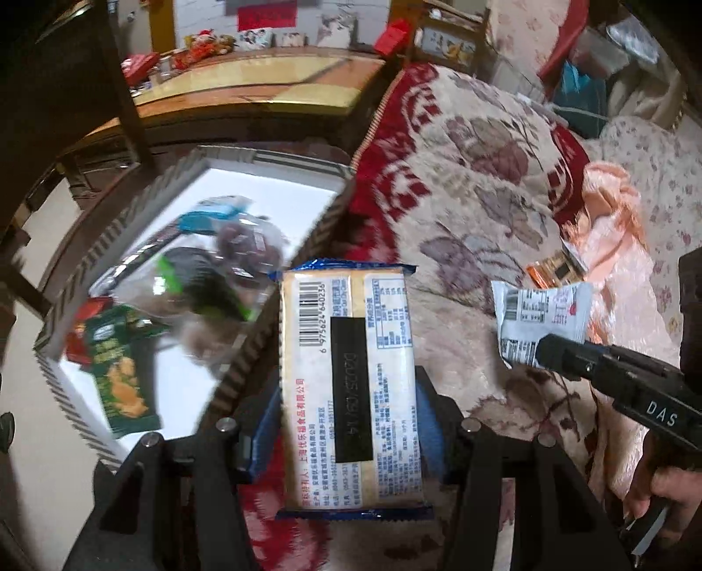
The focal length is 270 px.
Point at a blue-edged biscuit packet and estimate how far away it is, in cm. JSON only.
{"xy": [347, 378], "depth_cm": 10.2}
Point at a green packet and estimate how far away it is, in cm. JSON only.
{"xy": [120, 374], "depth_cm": 14.1}
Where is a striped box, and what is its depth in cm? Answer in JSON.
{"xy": [245, 347], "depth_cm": 15.6}
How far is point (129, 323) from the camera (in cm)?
15.4
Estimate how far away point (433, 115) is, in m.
0.39
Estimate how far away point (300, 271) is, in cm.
11.7
